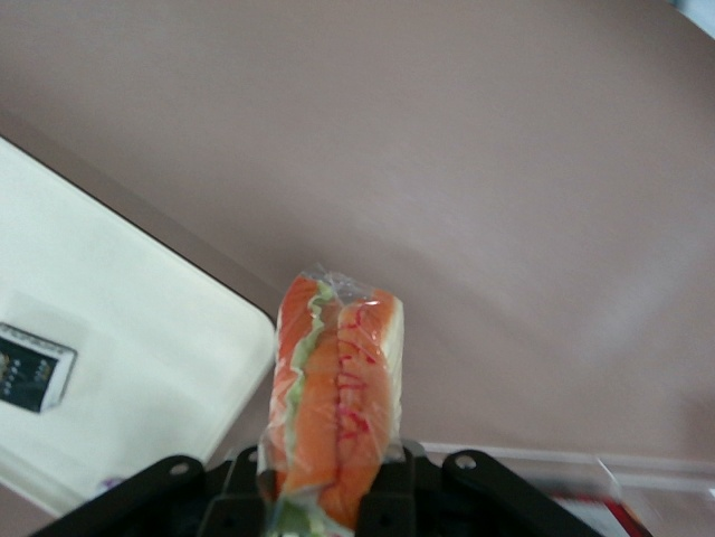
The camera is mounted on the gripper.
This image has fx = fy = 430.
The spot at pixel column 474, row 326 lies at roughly 14.9 inches from the camera.
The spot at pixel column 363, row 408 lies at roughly 4.7 inches from the camera.
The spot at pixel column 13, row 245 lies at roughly 14.8 inches from the camera.
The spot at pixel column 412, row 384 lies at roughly 15.1 inches from the camera.
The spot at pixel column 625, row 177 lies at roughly 14.2 inches from the camera.
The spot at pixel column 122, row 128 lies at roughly 14.4 inches from the camera.
